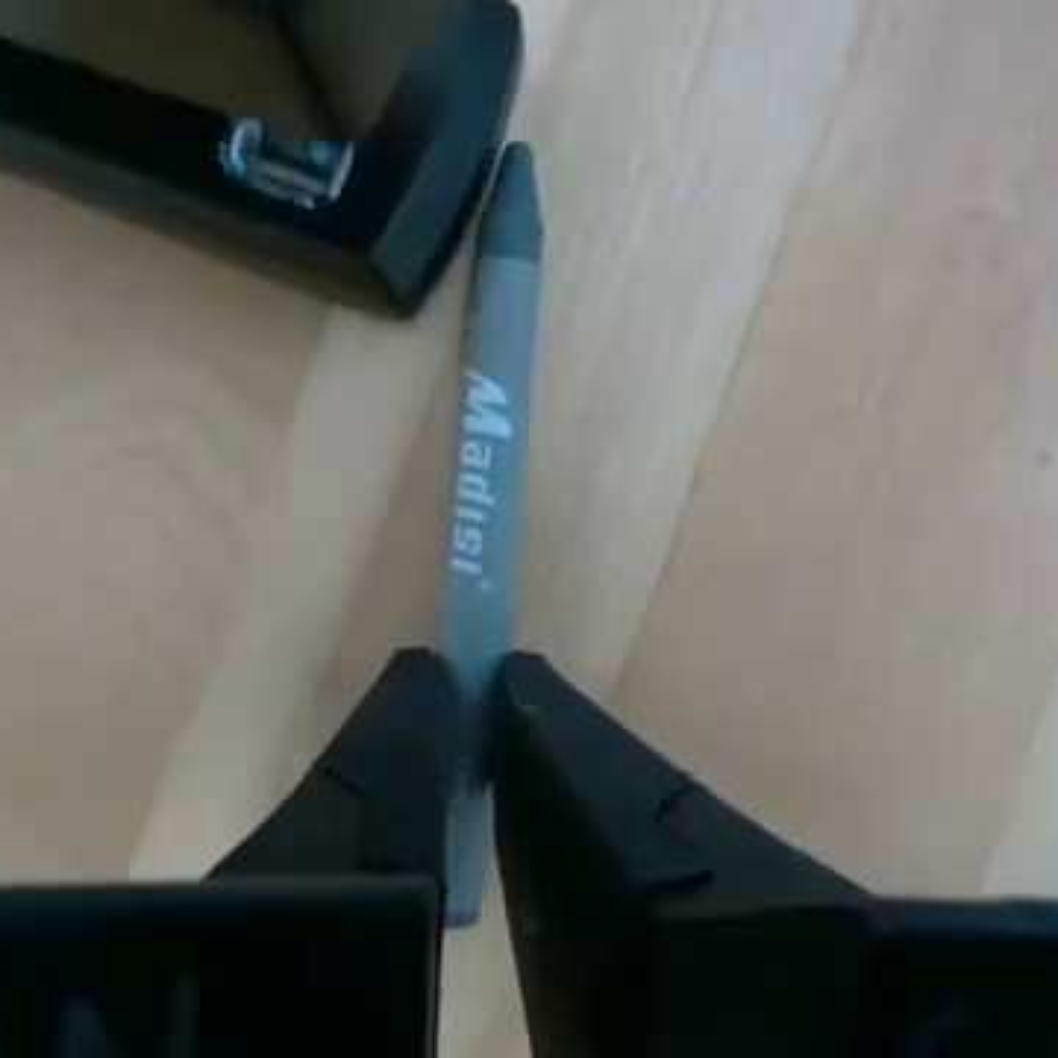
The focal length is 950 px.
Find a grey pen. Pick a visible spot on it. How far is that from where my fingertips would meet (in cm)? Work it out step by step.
Where the fingertips would meet: at (485, 705), depth ~ 11.0 cm
Grey pen: at (509, 268), depth ~ 9.9 cm
Forward = object depth - fingertip depth = 9.9 - 11.0 = -1.1 cm
Right of the fingertips ~ 0.2 cm
Down from the fingertips ~ -4.7 cm
Total distance = sqrt(forward**2 + right**2 + down**2) = sqrt((-1.1)**2 + 0.2**2 + (-4.7)**2) = 4.8 cm
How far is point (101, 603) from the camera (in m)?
0.11
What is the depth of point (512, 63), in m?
0.10
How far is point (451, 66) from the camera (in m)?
0.09
